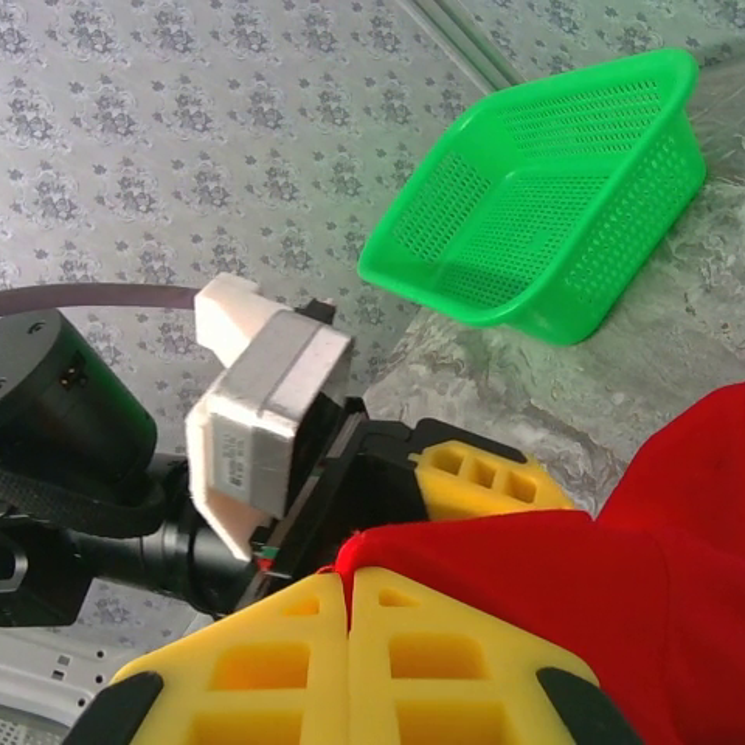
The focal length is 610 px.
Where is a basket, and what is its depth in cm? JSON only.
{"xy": [548, 202], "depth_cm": 66.3}
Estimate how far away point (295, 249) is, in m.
0.777
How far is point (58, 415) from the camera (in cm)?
19.0
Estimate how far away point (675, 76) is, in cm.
45.2
